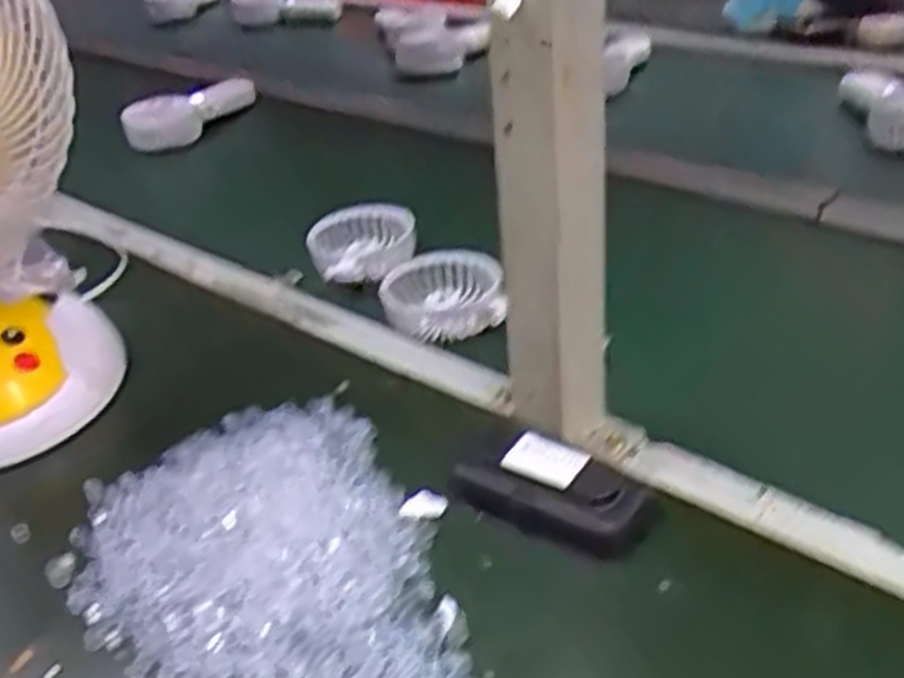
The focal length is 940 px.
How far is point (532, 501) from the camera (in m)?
0.481
